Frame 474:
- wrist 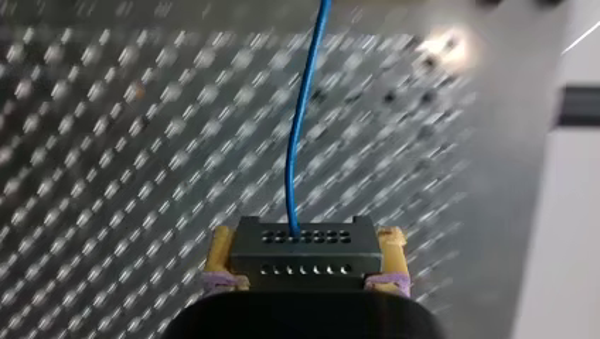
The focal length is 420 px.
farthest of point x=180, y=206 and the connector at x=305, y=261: point x=180, y=206
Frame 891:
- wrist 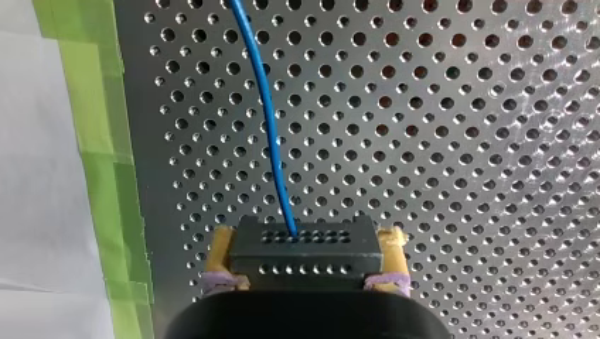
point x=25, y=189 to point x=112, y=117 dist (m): 0.109
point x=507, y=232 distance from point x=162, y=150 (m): 0.278
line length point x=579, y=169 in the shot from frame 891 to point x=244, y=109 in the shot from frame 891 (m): 0.246
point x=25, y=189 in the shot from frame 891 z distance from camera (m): 0.347
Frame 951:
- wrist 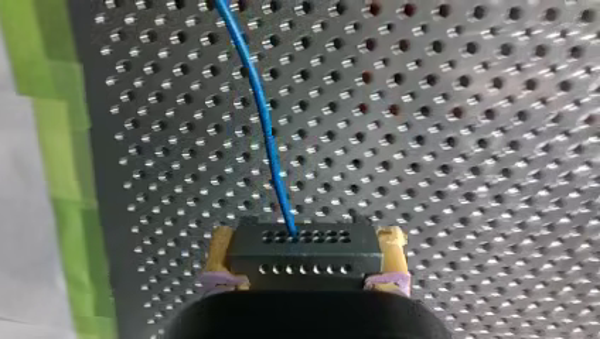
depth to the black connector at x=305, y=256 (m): 0.107
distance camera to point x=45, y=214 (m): 0.360
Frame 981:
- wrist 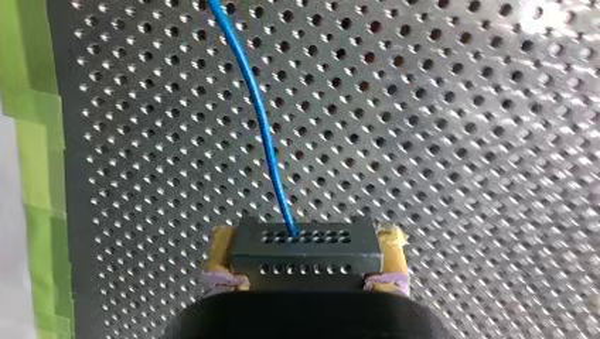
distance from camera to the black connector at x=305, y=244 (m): 0.108
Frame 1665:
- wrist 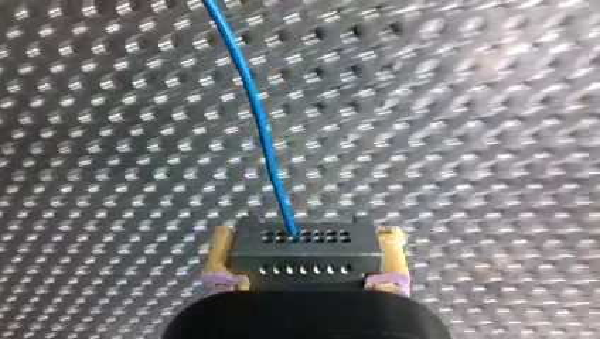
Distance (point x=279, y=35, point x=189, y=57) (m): 0.060
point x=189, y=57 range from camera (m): 0.248
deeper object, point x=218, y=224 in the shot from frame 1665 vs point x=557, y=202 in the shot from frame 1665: point x=218, y=224 in the shot from frame 1665
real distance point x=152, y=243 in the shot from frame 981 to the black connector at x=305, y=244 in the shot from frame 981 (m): 0.322
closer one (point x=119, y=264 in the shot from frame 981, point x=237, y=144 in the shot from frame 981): point x=237, y=144 in the shot from frame 981
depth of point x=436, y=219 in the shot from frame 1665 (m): 0.261
